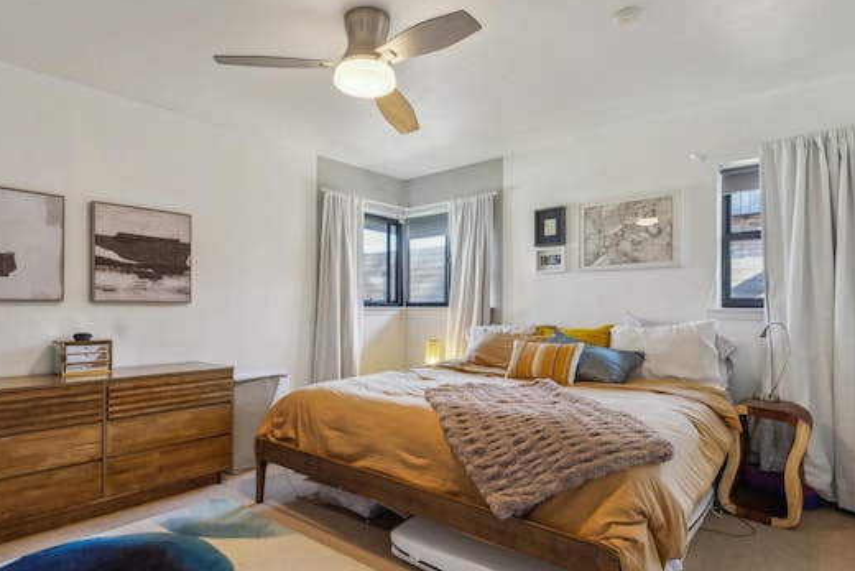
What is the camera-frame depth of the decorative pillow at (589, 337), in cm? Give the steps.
Edge pixels: (559, 329), (612, 329)
Real span across the view ≈ 38.4 cm
Apparent span = 612 - 559 = 53 px
Focal length ≈ 490 px
Distance = focal length × real span / apparent span = 490 × 38.4 / 53 = 355.0 cm
